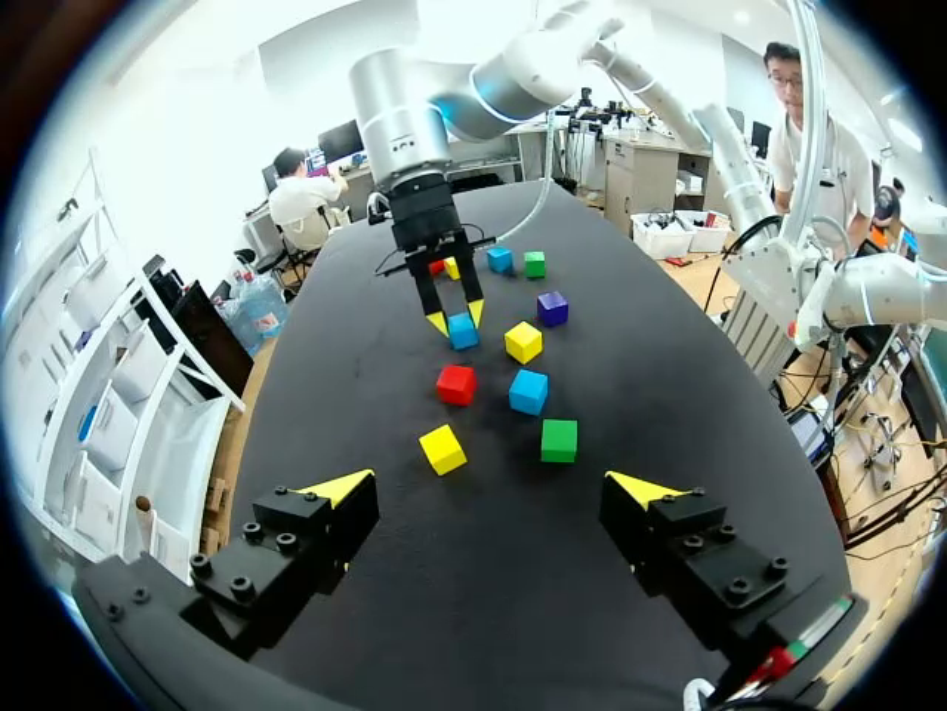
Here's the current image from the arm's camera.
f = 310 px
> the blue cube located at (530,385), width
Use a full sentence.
Edge to edge, the blue cube located at (530,385) spans 3.7 cm.
